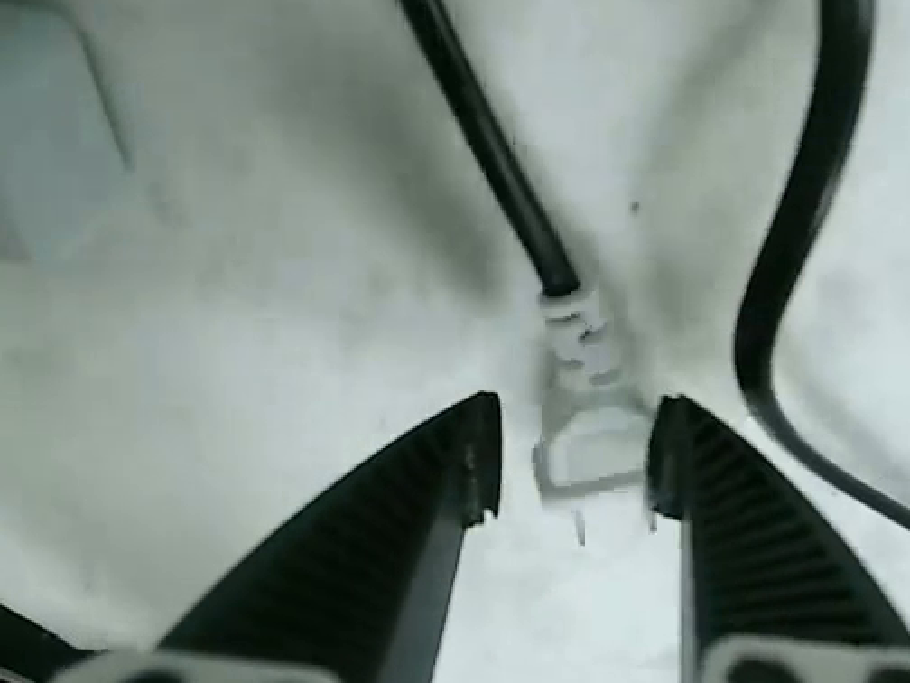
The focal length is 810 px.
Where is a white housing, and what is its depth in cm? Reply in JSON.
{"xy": [27, 138], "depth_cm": 10.0}
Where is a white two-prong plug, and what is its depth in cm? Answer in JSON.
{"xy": [591, 429], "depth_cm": 12.8}
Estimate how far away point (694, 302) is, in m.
0.119
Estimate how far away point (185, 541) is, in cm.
19.0
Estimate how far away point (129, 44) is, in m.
0.106
